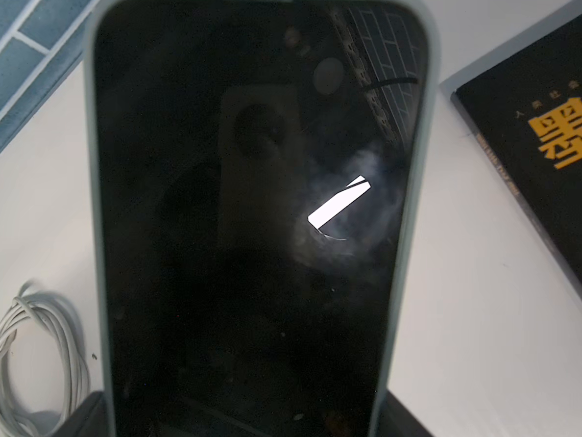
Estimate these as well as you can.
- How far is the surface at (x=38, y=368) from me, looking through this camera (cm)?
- It's 27.9 cm away.
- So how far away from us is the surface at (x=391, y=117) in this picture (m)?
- I'd estimate 0.072 m.
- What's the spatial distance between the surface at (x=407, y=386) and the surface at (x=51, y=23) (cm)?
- Close to 40.6 cm.
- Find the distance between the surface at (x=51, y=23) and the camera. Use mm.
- Approximately 278 mm.
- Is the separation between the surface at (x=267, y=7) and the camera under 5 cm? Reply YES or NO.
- NO
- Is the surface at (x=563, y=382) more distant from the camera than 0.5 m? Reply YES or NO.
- NO
